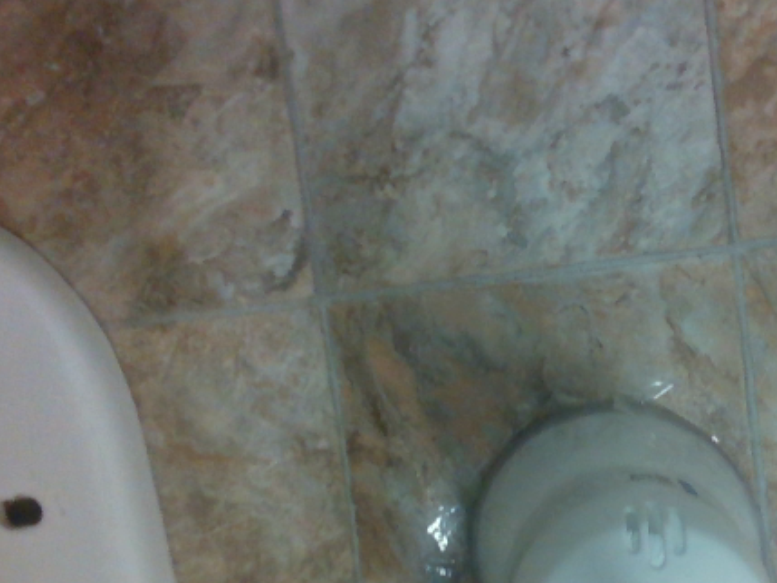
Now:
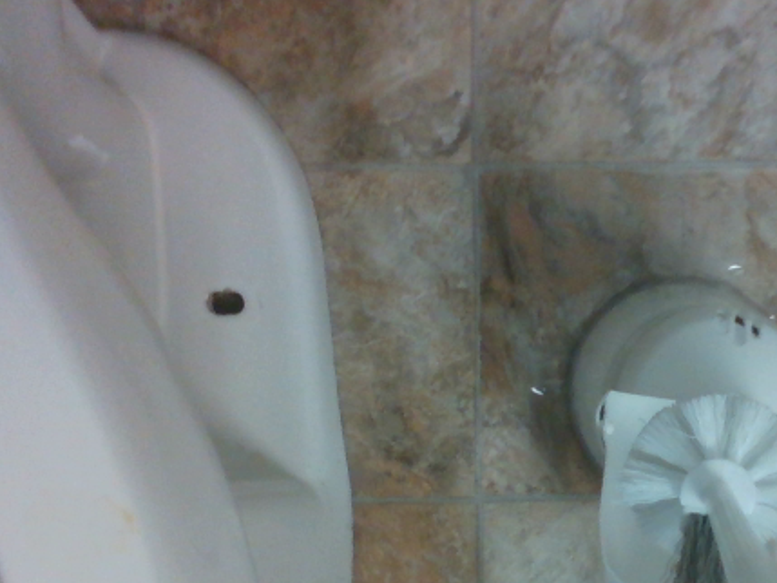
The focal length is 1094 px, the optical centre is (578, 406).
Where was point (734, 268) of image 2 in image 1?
[660, 385]
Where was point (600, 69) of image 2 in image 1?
[460, 165]
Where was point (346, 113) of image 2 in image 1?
[148, 255]
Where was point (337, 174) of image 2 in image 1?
[146, 330]
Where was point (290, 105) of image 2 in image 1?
[78, 253]
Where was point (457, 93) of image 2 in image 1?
[285, 213]
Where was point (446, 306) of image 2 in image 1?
[306, 477]
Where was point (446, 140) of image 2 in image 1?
[279, 272]
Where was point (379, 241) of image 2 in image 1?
[211, 407]
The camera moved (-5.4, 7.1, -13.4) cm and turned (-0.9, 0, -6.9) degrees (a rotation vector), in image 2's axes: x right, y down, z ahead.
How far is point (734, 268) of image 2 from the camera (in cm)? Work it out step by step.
Match in image 1: (660, 385)
Lens distortion: small
Corrected for the turn = (660, 385) rotated by (0.9, 0, 6.9) degrees = (663, 378)
Parallax in y = 378 - 268 = 110 px
Pixels from centre = 378 - 406 = -28 px
Depth = (focal length × move down - pixels from centre × move ahead) / parallax = (1094 × 7.1 - (-28) × (-13.4)) / 110 = (7767.4 - 375.2) / 110 = 7392.2 / 110 = 67.2 cm
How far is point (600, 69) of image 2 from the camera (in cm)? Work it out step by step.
Match in image 1: (460, 165)
Lens distortion: small
Corrected for the turn = (460, 165) rotated by (0.9, 0, 6.9) degrees = (491, 134)
Parallax in x = 491 - 600 = -109 px
Pixels from centre = 491 - 578 = -87 px
Depth = (focal length × move right - pixels from centre × move ahead) / parallax = (1094 × (-5.4) - (-87) × (-13.4)) / (-109) = (-5907.6 - 1165.8) / (-109) = -7073.4 / (-109) = 64.9 cm
